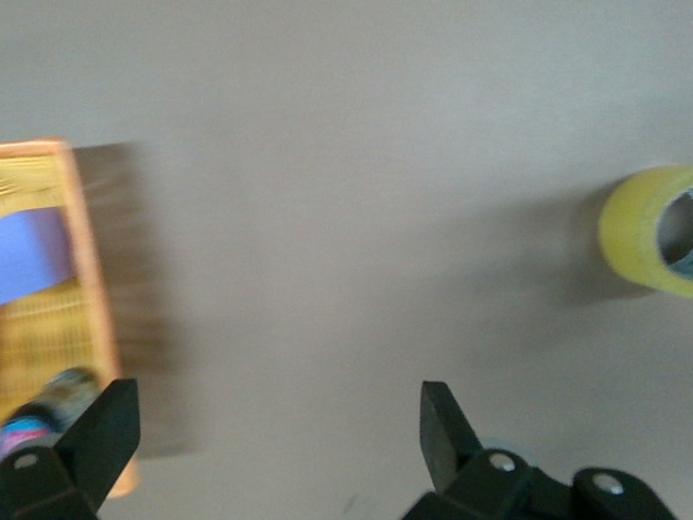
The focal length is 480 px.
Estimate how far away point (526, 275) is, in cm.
43.1
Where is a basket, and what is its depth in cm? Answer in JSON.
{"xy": [56, 328], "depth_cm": 41.8}
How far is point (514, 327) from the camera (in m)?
0.436
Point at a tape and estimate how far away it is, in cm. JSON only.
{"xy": [631, 216], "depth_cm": 39.4}
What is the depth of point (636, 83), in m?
0.416
